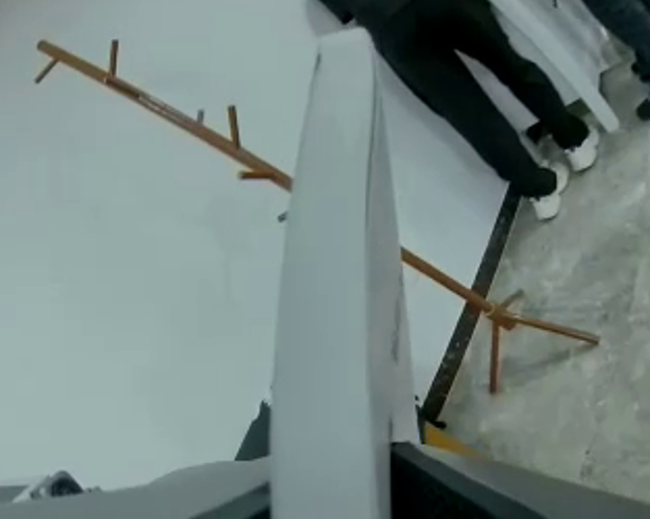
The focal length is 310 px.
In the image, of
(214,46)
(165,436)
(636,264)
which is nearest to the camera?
(636,264)

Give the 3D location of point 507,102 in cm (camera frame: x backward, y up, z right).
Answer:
(-115.9, 70.3, 75.9)

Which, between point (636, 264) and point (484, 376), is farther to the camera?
point (484, 376)

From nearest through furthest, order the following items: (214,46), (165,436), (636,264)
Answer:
(636,264) < (165,436) < (214,46)

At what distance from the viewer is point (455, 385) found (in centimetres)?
107.6

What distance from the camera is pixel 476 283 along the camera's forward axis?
3.870 feet

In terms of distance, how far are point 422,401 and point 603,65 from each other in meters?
1.810

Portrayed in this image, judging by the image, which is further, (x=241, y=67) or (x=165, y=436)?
(x=241, y=67)

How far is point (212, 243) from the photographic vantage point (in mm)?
978

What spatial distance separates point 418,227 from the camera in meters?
1.152

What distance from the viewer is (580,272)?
811mm

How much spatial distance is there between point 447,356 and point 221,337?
2.688 feet

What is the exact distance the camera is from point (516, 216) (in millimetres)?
1270

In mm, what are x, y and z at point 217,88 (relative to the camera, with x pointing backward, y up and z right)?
(-1045, 598, -386)

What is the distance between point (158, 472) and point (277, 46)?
5.007ft

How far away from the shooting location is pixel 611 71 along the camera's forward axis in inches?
40.87

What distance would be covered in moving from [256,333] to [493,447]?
0.829 m

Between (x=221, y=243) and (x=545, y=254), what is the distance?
1.135 meters

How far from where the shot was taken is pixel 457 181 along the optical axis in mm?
1223

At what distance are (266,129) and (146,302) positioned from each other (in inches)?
26.60

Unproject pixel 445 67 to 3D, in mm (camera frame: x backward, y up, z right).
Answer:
(-929, 654, 377)

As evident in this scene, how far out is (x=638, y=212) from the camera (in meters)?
0.688

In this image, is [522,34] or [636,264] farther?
[522,34]
